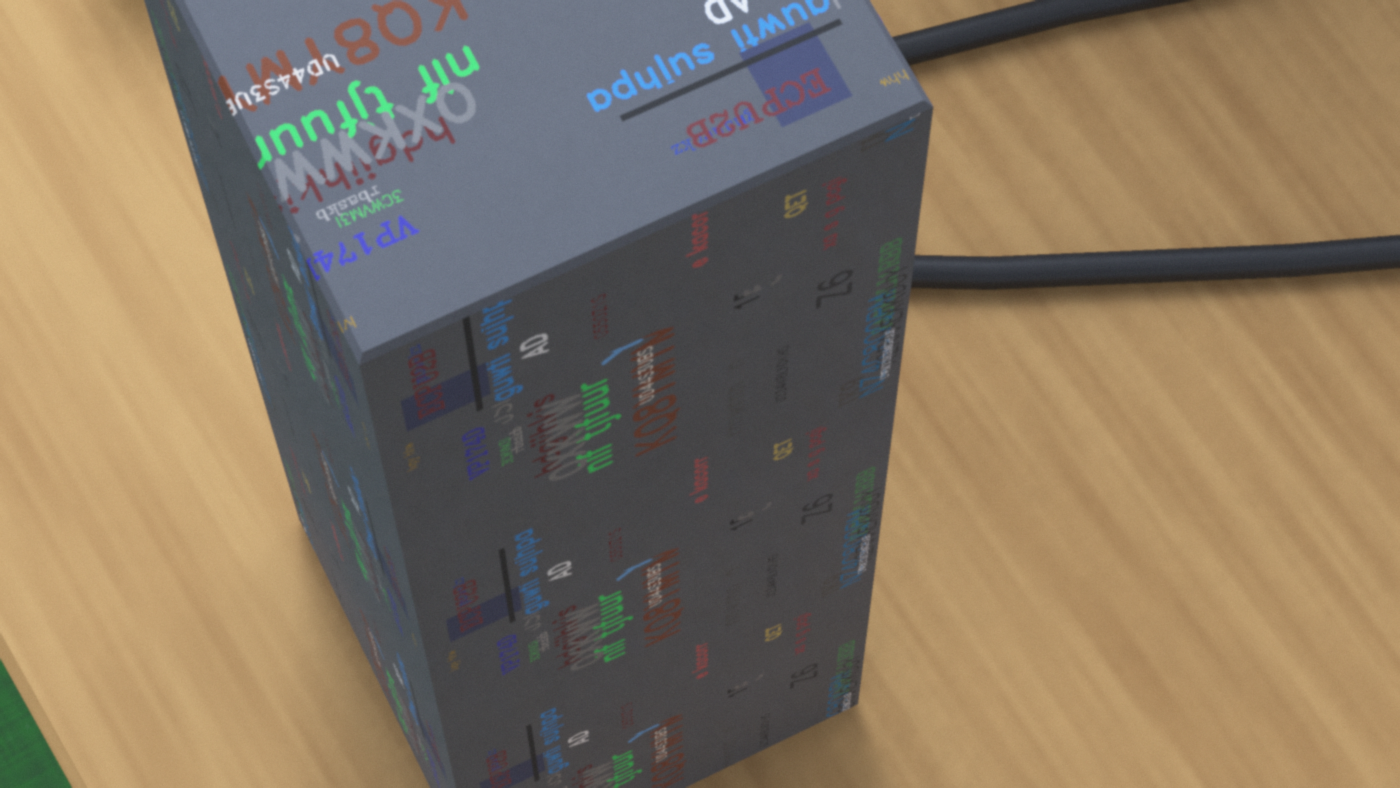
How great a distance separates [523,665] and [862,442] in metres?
0.054

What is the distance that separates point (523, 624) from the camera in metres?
0.436

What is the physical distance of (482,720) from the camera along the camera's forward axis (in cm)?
46.1

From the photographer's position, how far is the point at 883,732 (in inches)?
21.22

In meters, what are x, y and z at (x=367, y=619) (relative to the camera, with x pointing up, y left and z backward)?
(-0.033, 0.049, -0.502)

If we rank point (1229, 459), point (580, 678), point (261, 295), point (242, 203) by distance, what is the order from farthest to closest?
point (1229, 459) > point (580, 678) > point (261, 295) > point (242, 203)

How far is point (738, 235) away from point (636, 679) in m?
0.127

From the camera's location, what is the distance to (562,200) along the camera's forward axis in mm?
354

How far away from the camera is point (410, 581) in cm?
40.5

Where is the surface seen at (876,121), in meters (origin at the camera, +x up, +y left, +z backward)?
(0.028, -0.018, -0.358)

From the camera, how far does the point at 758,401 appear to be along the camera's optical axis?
408 mm

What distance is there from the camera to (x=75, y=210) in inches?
22.68

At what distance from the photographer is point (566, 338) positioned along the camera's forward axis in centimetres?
36.6

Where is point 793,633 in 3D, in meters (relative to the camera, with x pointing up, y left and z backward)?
(-0.034, -0.013, -0.493)

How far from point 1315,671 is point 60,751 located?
0.198m

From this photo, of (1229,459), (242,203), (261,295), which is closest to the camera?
(242,203)

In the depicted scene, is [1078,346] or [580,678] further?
[1078,346]

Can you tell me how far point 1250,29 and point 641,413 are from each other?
9.03 inches

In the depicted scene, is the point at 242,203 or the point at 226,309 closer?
the point at 242,203

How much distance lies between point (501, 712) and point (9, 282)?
153 mm

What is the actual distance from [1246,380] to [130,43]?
198 mm

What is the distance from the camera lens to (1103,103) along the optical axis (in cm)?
58.4

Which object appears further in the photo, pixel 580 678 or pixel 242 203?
pixel 580 678
